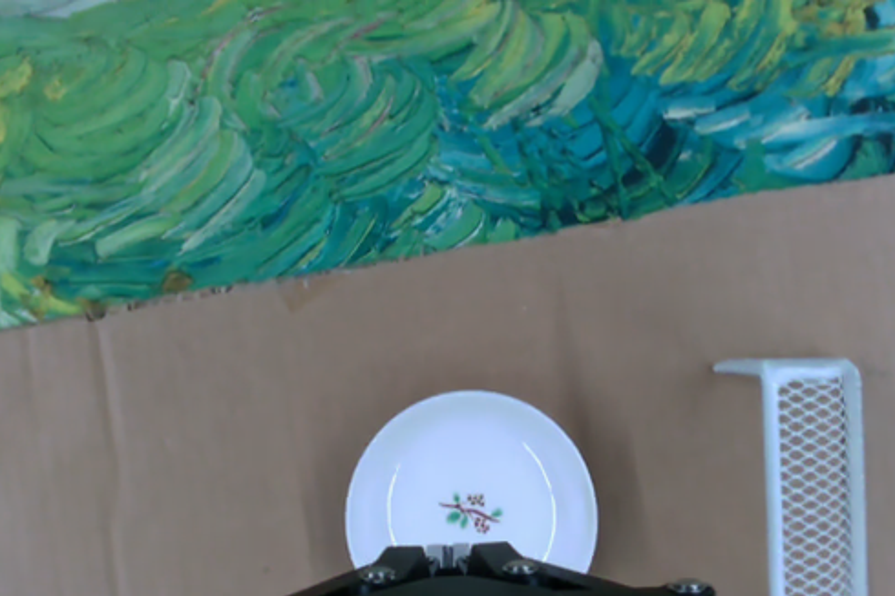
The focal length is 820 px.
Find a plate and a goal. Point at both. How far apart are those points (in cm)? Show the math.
Plate: at (472, 479), depth: about 34.7 cm
Goal: at (797, 494), depth: about 35.1 cm
Gap across the image: about 13.8 cm
Depth gap = 35.1 - 34.7 = 0.4 cm
Total distance = sqrt(gap across the image^2 + depth gap^2) = sqrt(13.8^2 + 0.4^2) = 13.8 cm
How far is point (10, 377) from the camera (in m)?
0.36
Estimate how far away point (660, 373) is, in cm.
35.7
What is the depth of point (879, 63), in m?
0.36
